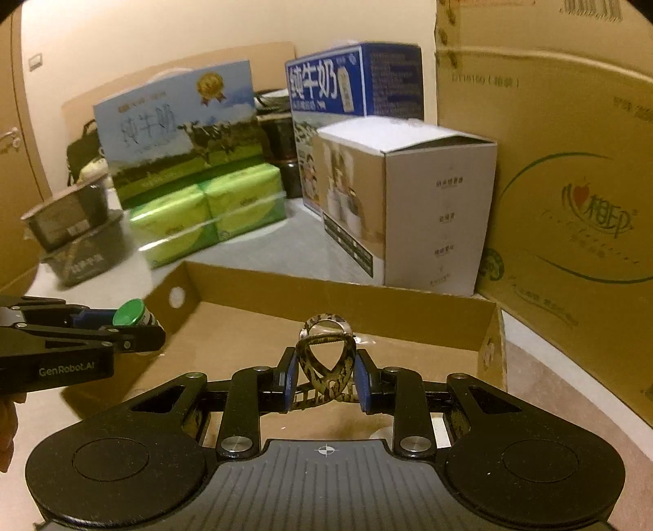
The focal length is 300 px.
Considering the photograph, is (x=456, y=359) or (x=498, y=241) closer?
(x=456, y=359)

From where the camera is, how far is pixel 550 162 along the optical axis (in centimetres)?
19.1

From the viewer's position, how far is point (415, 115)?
0.326 meters

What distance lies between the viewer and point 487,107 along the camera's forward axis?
223 mm

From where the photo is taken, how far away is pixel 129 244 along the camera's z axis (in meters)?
0.533

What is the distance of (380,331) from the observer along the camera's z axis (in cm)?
28.9

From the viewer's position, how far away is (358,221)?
0.256 m

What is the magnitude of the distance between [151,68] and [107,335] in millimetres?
1601

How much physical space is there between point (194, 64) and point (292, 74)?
48.89 inches

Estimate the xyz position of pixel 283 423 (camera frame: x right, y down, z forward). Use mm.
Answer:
(-35, 116, 231)

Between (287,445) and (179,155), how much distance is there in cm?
50.3

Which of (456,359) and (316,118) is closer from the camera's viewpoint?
(456,359)

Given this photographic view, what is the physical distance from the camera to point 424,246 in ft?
0.826

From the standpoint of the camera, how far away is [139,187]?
0.422 metres

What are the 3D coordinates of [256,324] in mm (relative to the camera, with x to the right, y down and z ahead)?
(-75, 45, 323)

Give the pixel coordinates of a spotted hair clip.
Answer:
(325, 355)

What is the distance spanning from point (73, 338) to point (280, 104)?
1.323 meters

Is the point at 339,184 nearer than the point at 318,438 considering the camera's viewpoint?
No
